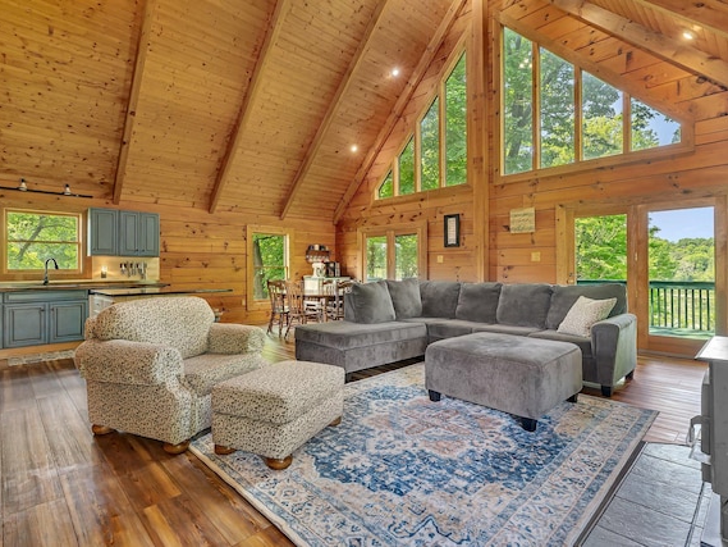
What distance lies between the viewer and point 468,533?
157 cm

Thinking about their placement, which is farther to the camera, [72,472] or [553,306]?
[553,306]

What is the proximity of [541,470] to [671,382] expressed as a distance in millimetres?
2364

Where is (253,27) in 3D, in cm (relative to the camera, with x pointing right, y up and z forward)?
(-143, 319, 511)

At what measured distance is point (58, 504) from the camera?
1.80 m

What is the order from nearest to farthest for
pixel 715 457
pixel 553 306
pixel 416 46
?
pixel 715 457, pixel 553 306, pixel 416 46

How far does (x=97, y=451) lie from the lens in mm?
2317

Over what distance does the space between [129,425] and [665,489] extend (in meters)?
2.87

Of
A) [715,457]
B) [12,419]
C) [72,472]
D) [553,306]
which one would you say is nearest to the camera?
[715,457]

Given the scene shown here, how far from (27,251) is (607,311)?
7125mm

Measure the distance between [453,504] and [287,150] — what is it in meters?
6.36

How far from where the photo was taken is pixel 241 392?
2132mm

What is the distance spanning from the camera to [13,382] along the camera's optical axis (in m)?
3.75

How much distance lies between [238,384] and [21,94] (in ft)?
16.1

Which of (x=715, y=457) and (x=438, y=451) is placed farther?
(x=438, y=451)

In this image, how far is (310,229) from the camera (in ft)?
27.9

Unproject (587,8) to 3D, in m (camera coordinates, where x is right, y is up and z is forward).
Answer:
(2.65, 3.14, 4.66)

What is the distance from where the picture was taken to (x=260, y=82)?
216 inches

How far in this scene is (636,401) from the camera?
121 inches

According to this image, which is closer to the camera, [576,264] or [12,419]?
[12,419]

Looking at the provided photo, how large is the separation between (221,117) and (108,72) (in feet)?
4.87

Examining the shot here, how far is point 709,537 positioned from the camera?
4.56 ft

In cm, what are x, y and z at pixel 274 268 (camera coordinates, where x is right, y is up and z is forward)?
(-187, 11, 821)
